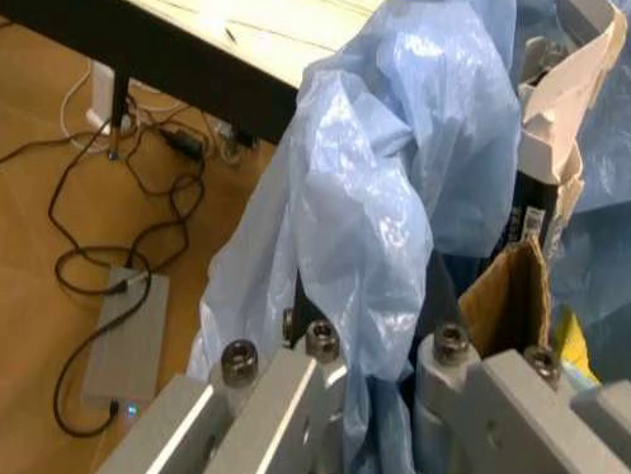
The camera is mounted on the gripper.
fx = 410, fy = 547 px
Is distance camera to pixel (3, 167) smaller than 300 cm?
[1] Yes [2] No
[1]
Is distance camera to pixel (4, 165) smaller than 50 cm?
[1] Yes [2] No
[2]
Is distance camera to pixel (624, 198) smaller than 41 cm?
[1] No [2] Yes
[2]
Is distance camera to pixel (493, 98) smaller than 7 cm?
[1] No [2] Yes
[1]
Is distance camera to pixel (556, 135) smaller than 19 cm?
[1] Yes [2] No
[1]
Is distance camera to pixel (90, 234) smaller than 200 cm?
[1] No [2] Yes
[2]
